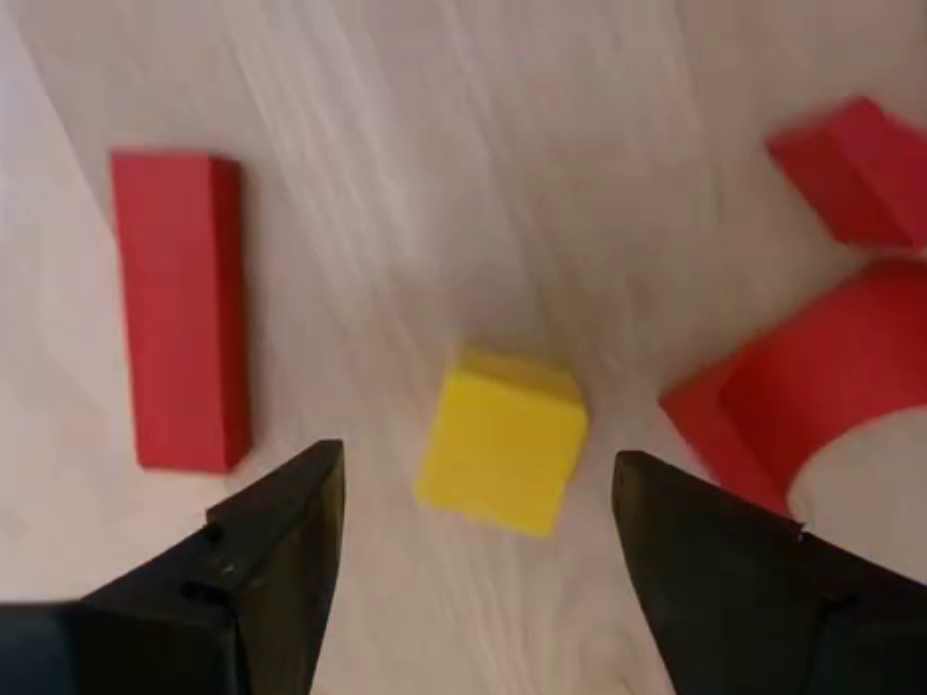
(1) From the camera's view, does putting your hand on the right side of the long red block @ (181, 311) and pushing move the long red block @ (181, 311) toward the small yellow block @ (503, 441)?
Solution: No.
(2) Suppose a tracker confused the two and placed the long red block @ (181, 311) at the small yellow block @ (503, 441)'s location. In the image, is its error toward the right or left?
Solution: Right.
